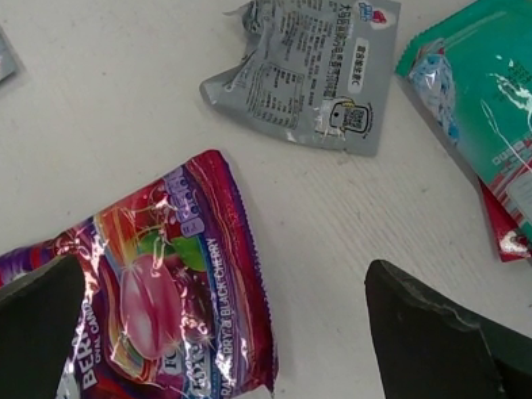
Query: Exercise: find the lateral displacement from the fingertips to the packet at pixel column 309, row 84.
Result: Right 4.1 centimeters.
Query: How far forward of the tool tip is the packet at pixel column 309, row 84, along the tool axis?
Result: 16.4 centimeters.
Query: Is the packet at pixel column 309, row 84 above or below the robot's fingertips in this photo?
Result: Above.
